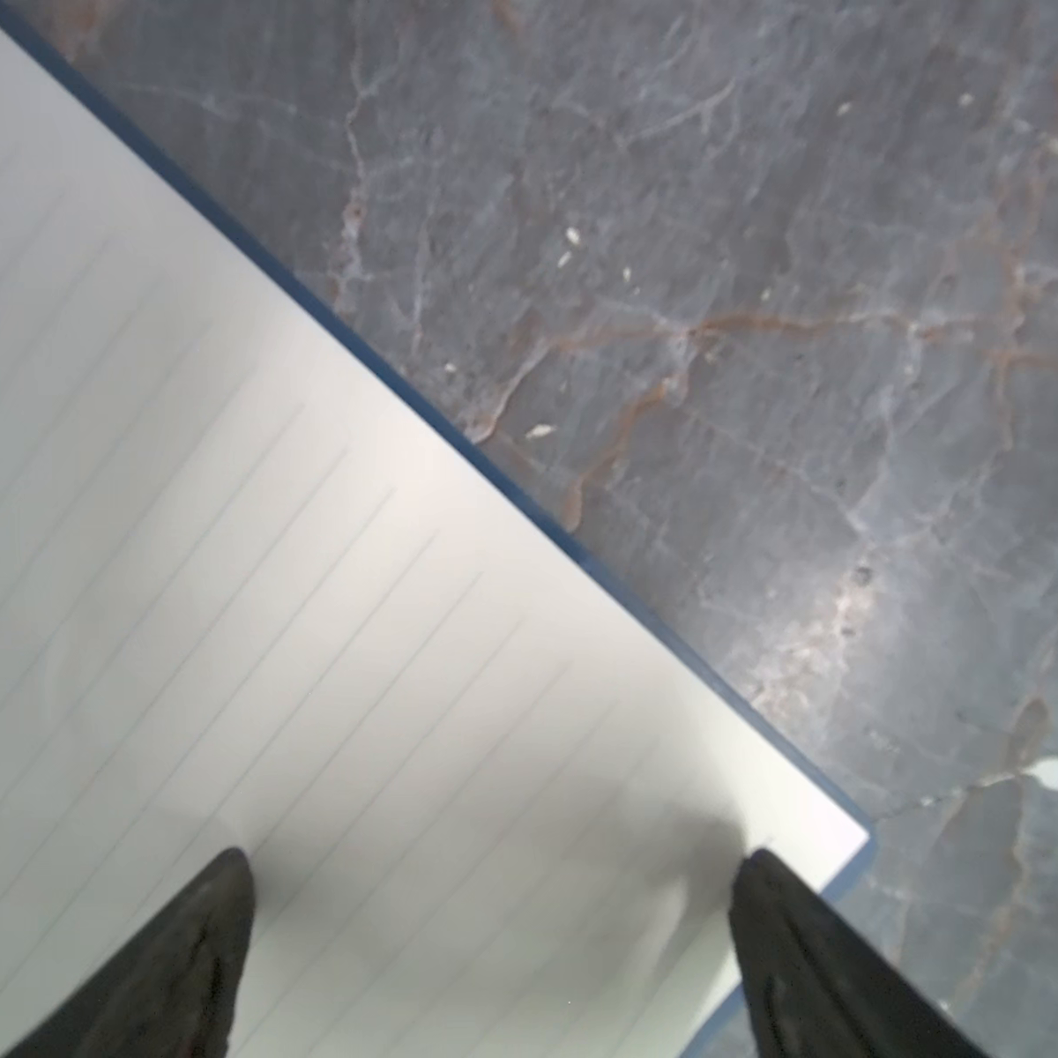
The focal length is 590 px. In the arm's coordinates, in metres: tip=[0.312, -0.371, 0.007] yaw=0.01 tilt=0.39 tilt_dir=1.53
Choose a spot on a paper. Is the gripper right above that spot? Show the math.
Paper: pixel (69, 549)
Spot straight below the gripper: (498, 859)
Offset right in the image ~ -0.068 m
Offset up in the image ~ 0.049 m
Image right, in the arm's axes = (cos(yaw), sin(yaw)) = (cos(0.01), sin(0.01)) = (1.000, 0.010)
Image up, in the arm's axes = (-sin(yaw), cos(yaw)) = (-0.010, 1.000)
Move = offset right * image right + offset up * image up = -0.068 * (1.000, 0.010) + 0.049 * (-0.010, 1.000) = (-0.068, 0.048) m
Goal = tip + move = (0.312, -0.371) + (-0.068, 0.048) = (0.244, -0.323) m
Length of the move = sqrt((-0.068)**2 + 0.048**2) = 0.083 m
Lined up (within 0.02 m)? 0.083 >= 0.02, so no
